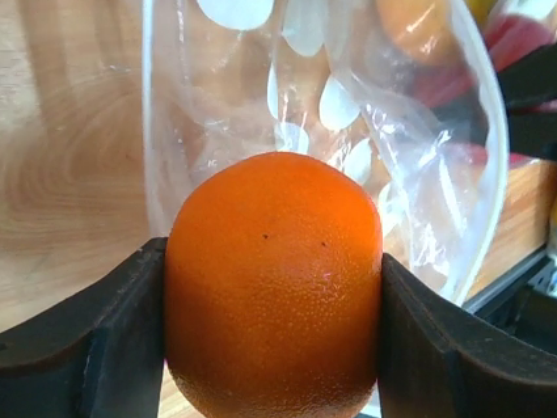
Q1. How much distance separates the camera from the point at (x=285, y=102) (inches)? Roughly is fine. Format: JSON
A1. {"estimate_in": 8}

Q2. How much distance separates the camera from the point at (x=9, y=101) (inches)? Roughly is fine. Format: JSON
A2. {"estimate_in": 6}

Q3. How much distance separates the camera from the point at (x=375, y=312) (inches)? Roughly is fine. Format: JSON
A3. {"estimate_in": 5}

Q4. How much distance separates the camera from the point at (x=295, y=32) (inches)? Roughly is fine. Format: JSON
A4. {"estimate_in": 8}

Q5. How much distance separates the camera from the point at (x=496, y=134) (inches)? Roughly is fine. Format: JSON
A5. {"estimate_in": 7}

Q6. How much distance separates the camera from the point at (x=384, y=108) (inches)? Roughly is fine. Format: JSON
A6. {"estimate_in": 9}

